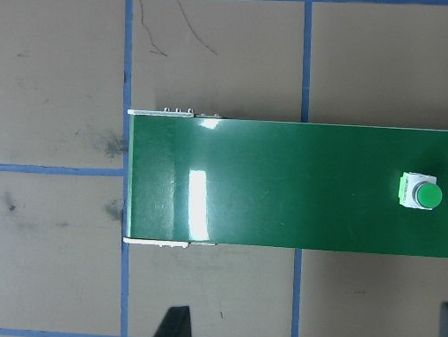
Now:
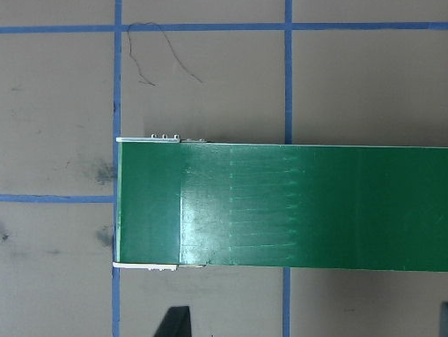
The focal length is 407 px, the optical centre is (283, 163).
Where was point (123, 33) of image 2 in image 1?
[135, 0]
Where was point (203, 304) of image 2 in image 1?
[213, 282]
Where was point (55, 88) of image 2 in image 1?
[62, 56]
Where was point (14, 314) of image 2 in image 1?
[22, 285]
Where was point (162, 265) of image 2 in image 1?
[173, 242]
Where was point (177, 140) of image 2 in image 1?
[191, 115]
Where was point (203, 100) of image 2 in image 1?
[217, 73]
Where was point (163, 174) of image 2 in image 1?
[176, 149]
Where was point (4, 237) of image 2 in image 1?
[11, 208]
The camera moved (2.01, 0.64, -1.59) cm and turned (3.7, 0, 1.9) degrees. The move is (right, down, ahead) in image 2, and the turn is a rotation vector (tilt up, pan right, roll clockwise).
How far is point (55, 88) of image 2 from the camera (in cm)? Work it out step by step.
In image 1: (62, 56)
Lens distortion: small
With the camera's turn undone = (62, 56) rotated by (-3.7, 0, -1.9) degrees = (62, 91)
Disparity in x = 62 - 55 = 7 px, too small to triangulate
Depth ≈ 57.8 cm
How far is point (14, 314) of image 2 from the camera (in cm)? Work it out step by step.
In image 1: (22, 285)
Lens distortion: small
With the camera's turn undone = (22, 285) rotated by (-3.7, 0, -1.9) degrees = (21, 323)
Disparity in y = 323 - 314 = 9 px, too small to triangulate
Depth ≈ 57.9 cm
